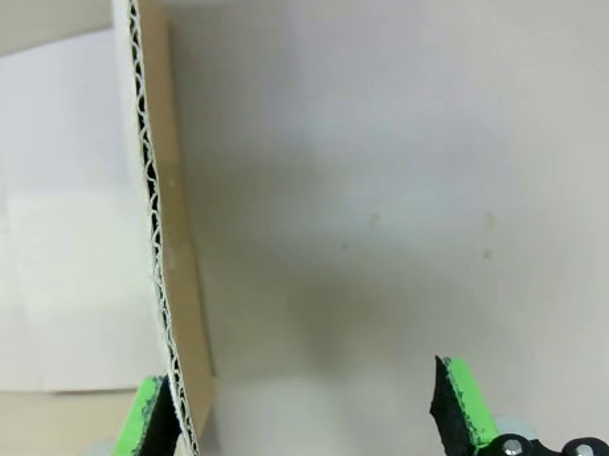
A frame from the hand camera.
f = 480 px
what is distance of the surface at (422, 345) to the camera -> Looks like 313 mm.
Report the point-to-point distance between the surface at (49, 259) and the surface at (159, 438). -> approx 221 mm
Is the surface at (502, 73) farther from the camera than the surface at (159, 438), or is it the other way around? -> The surface at (502, 73) lies farther out.
